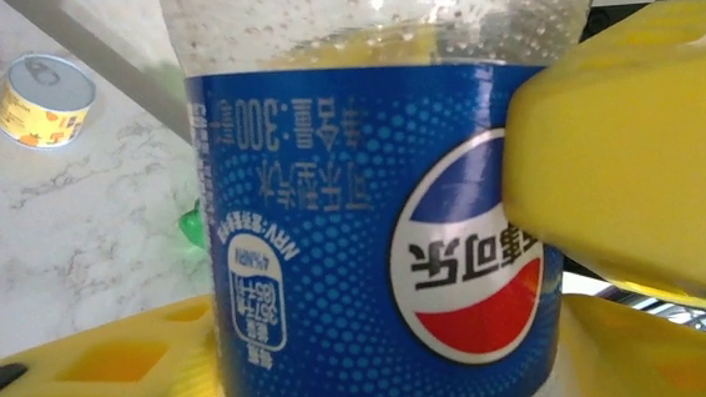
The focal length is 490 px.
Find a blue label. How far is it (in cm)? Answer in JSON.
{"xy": [387, 310], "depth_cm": 5.5}
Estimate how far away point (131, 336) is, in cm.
7.3
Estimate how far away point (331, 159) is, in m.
0.051
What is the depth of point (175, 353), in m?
0.068
